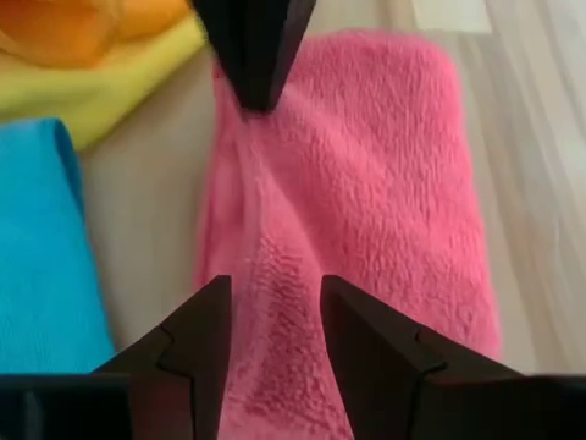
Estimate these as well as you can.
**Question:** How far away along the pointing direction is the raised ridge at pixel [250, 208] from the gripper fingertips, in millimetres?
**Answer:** Looks like 25 mm.

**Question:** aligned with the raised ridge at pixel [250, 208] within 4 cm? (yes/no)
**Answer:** Yes.

